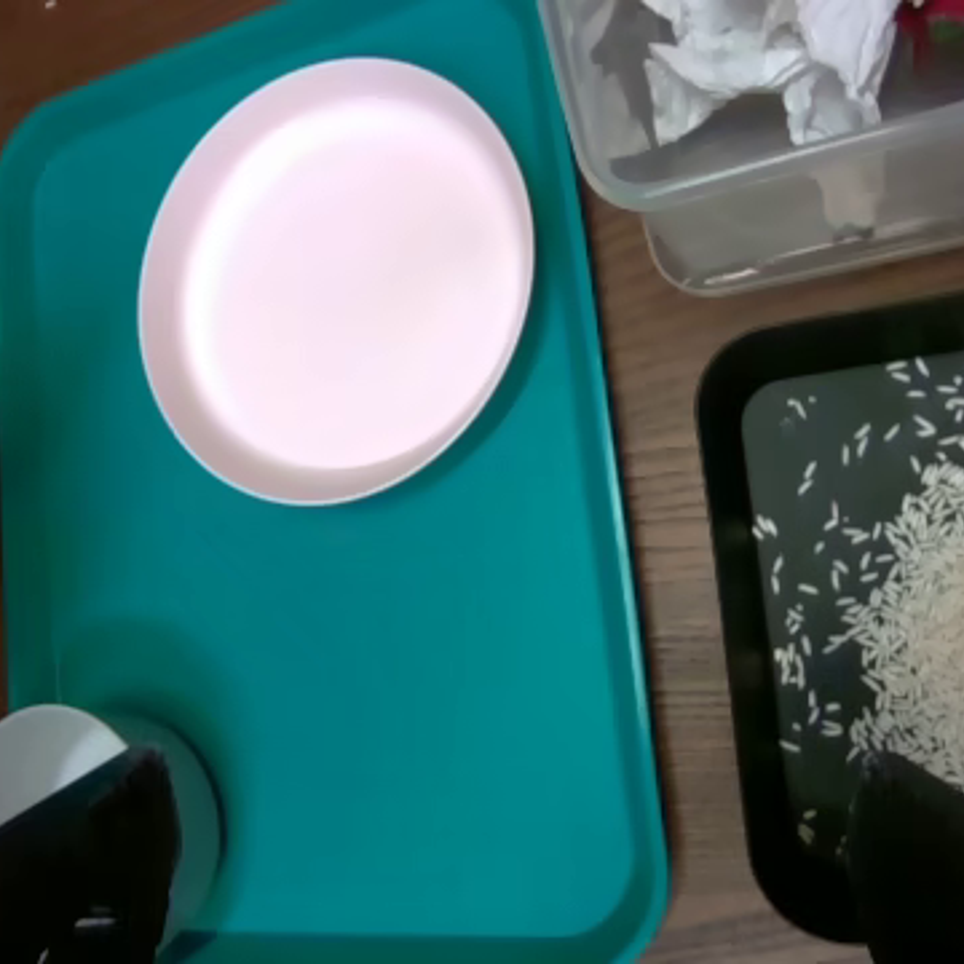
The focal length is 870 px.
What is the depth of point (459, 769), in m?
0.339
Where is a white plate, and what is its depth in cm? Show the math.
Position in the image: (341, 242)
Edge pixels: (336, 62), (336, 502)
Span in pixels = 502 − 62 = 440 px
Physical span ≈ 18.4 cm
Distance = focal length × physical span / span in pixels = 870 × 18.4 / 440 = 36.4 cm
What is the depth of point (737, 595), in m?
0.305
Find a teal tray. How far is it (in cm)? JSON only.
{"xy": [384, 644], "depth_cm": 35.5}
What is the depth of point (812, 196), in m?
0.248
